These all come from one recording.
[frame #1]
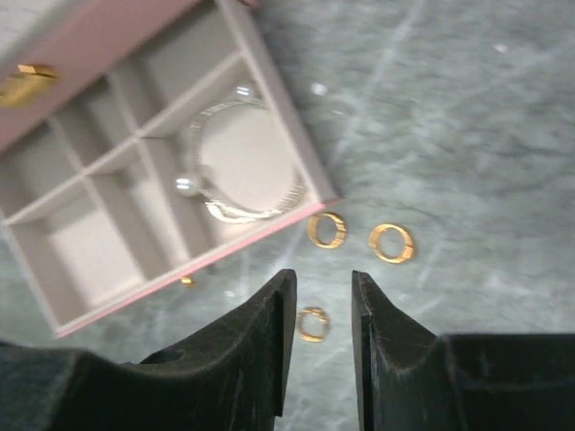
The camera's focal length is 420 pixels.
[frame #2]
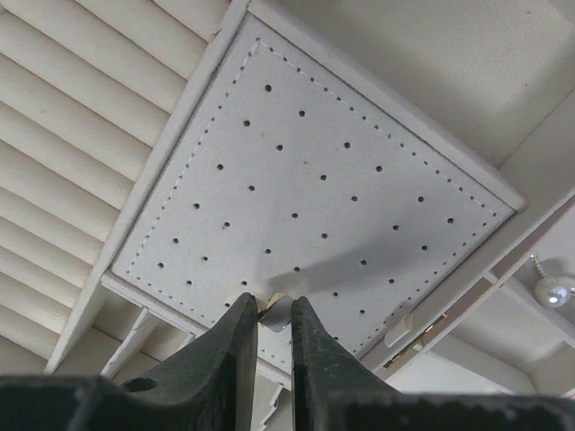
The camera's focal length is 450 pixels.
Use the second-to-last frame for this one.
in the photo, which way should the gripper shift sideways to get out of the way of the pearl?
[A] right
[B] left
[A]
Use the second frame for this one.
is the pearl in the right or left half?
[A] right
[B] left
[A]
